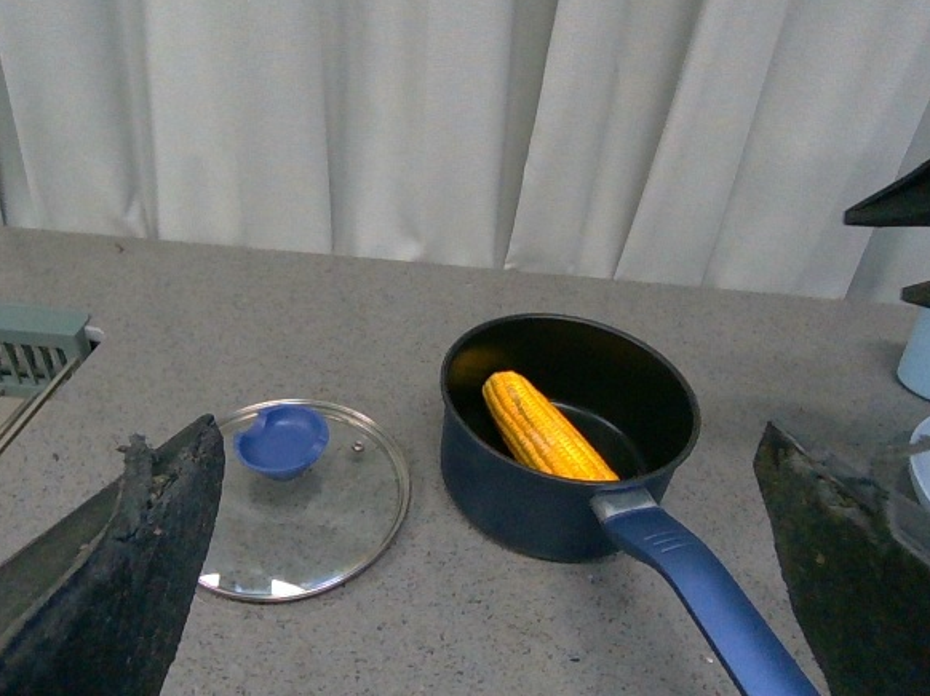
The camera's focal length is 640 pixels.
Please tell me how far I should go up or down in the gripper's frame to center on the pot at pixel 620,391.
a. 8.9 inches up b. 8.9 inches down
b
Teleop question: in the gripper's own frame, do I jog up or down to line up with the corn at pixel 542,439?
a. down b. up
a
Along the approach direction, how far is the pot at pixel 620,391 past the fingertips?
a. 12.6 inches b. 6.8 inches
a
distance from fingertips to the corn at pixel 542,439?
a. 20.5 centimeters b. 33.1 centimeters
b
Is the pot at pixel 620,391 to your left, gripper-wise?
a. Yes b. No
b
